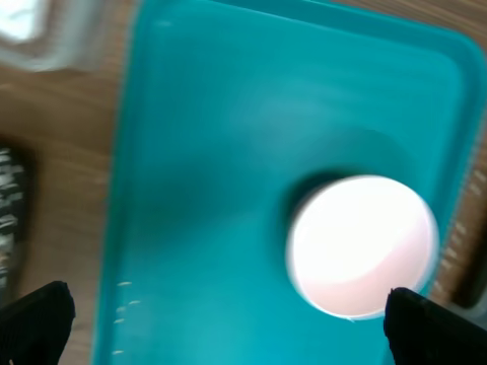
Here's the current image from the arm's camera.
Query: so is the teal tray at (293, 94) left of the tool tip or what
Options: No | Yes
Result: No
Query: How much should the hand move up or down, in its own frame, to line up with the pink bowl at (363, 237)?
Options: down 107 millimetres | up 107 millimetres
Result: down 107 millimetres
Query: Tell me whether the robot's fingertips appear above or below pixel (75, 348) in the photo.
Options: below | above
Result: above
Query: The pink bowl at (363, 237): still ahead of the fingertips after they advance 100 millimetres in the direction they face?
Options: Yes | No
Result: Yes
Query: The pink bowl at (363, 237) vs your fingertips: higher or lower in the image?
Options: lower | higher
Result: higher
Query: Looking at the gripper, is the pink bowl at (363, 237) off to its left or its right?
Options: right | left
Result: right
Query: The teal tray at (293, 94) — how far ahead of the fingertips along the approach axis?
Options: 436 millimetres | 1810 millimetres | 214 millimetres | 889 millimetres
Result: 214 millimetres
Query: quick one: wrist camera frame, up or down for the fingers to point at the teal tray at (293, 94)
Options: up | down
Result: up
